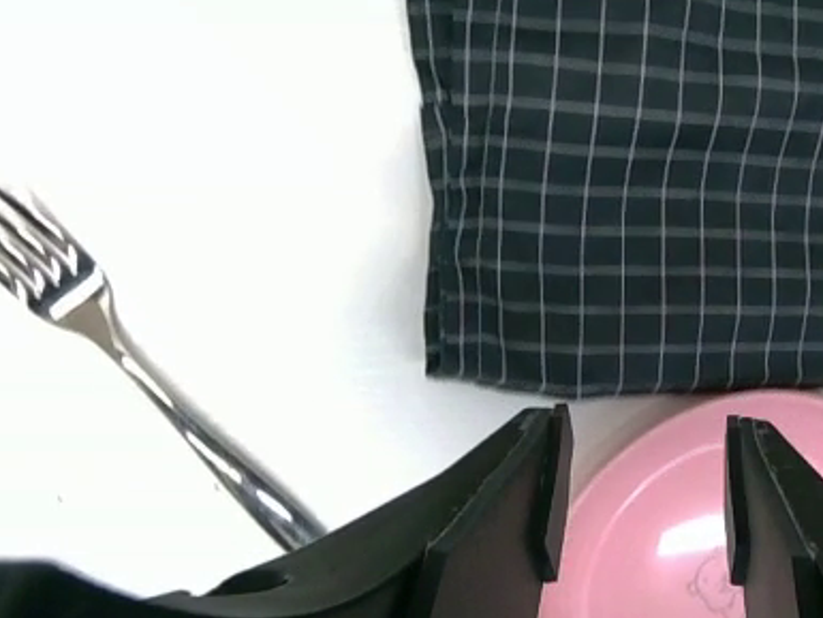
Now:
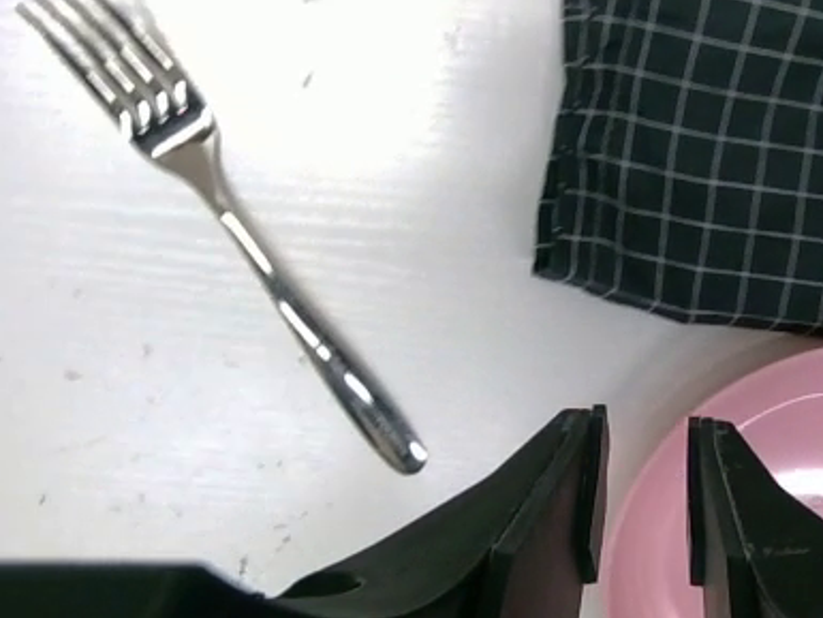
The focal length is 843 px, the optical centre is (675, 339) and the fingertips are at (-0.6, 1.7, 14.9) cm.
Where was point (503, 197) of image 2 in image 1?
[390, 312]
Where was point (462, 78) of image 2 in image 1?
[338, 210]
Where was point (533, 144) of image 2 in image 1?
[411, 260]
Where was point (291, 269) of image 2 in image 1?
[194, 402]
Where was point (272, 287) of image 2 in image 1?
[176, 419]
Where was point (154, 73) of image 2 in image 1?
[45, 243]
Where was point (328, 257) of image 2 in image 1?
[230, 389]
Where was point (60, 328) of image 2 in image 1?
out of view
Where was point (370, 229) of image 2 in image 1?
[270, 359]
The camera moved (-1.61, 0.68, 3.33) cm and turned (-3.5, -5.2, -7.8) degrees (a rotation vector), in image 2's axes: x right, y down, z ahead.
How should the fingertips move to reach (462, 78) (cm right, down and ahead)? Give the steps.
In image 1: (338, 210)
Lens distortion: small
With the camera's turn undone = (338, 210) rotated by (3.5, 5.2, 7.8) degrees = (443, 123)
Shift in y = 123 − 78 = 45 px
Pixels from centre = 123 − 339 = -216 px
Depth = (focal length × move down − pixels from centre × move ahead) ÷ shift = (843 × 0.68 − (-216) × 3.33) ÷ 45 = (573.24 − (-719.28)) ÷ 45 = 1292.52 ÷ 45 = 28.7 cm
Right of the camera = (x − centre x) × depth ÷ focal length = (462 − 675) × 28.7 ÷ 843 = -7.3 cm
Down from the camera = (y − centre y) × depth ÷ focal length = (78 − 339) × 28.7 ÷ 843 = -8.9 cm
Offset = (right, down, depth) − fingertips = (-7.3, -8.9, 28.7) − (-0.6, 1.7, 14.9) = (-6.7, -10.6, 13.8) cm
Between the fingers? no
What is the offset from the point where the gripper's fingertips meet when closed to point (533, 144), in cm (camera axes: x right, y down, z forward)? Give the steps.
In image 1: (411, 260)
Lens distortion: small
With the camera's turn undone = (411, 260) rotated by (3.5, 5.2, 7.8) degrees = (507, 181)
Shift in y = 181 − 144 = 37 px
Pixels from centre = 181 − 339 = -158 px
Depth = (focal length × move down − pixels from centre × move ahead) ÷ shift = (843 × 0.68 − (-158) × 3.33) ÷ 37 = (573.24 − (-526.14)) ÷ 37 = 1099.38 ÷ 37 = 29.7 cm
Right of the camera = (x − centre x) × depth ÷ focal length = (533 − 675) × 29.7 ÷ 843 = -5.0 cm
Down from the camera = (y − centre y) × depth ÷ focal length = (144 − 339) × 29.7 ÷ 843 = -6.9 cm
Offset = (right, down, depth) − fingertips = (-5.0, -6.9, 29.7) − (-0.6, 1.7, 14.9) = (-4.4, -8.6, 14.8) cm
Between the fingers? no
